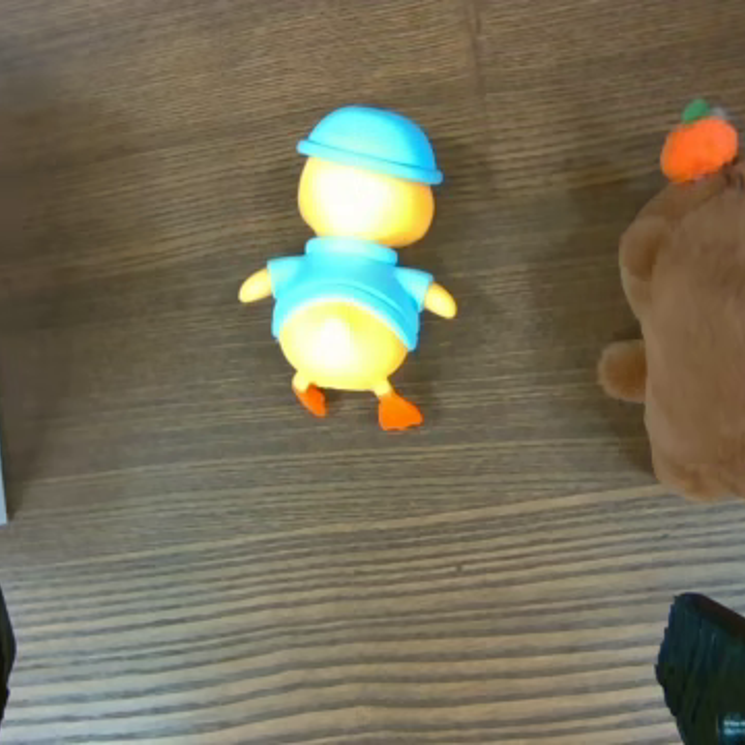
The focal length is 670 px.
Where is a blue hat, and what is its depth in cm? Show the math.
Location: (365, 137)
Edge pixels: (318, 126), (432, 153)
Size in pixels = sqrt((432 - 318)**2 + (153 - 126)**2) = 117 px
True size ~ 4.2 cm
Depth = focal length * true size / size in pixels = 670 * 4.2 / 117 = 24.1 cm
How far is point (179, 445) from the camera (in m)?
0.280
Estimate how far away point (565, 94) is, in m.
0.271
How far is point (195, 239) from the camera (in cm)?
28.5
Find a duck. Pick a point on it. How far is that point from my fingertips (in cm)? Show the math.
Where the fingertips would meet: pixel (346, 617), depth ~ 9.5 cm
Duck: pixel (356, 299), depth ~ 22.6 cm
Forward = object depth - fingertip depth = 22.6 - 9.5 = 13.1 cm
Right of the fingertips ~ 0.3 cm
Down from the fingertips ~ -5.9 cm
Distance = sqrt(forward**2 + right**2 + down**2) = sqrt(13.1**2 + 0.3**2 + (-5.9)**2) = 14.4 cm
